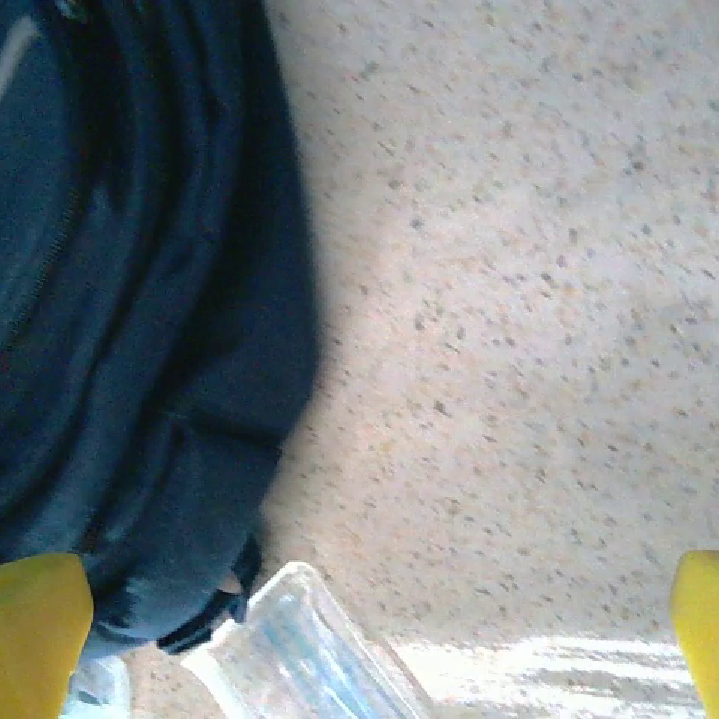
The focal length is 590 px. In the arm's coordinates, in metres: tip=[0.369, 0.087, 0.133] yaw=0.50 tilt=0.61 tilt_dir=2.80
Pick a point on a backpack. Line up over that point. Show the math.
Backpack: at (102, 318)
Going straight down, the gripper lands at: (524, 458)
Gap right in the image ≈ -0.118 m
Gap up in the image ≈ 0.049 m
Image right, in the arm's axes = (cos(yaw), sin(yaw)) = (cos(0.50), sin(0.50)) = (0.878, 0.479)
Image up, in the arm's axes = (-sin(yaw), cos(yaw)) = (-0.479, 0.878)
Move = gap right * image right + gap up * image up = -0.118 * (0.878, 0.479) + 0.049 * (-0.479, 0.878) = (-0.127, -0.013) m
Goal = tip + move = (0.369, 0.087) + (-0.127, -0.013) = (0.242, 0.074) m
Length of the move = sqrt((-0.127)^2 + (-0.013)^2) = 0.128 m
Lined up before moving (within 0.02 m)? 0.128 >= 0.02, so no
